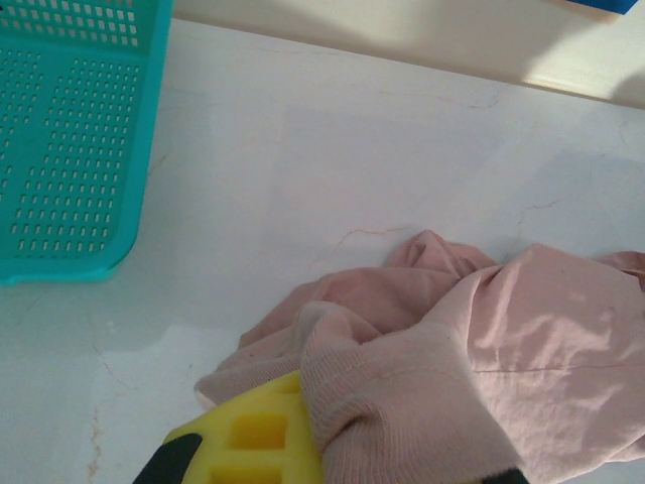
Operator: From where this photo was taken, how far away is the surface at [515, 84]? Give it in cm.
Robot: 61.2 centimetres, roughly.
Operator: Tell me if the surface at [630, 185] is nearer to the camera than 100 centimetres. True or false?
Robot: True
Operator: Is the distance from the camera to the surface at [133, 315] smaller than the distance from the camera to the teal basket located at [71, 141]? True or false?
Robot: True
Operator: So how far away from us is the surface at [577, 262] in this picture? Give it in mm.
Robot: It's 428 millimetres away.
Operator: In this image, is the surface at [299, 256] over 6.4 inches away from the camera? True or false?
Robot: True
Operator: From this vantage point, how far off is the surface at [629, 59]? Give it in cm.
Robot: It's 58.3 centimetres away.
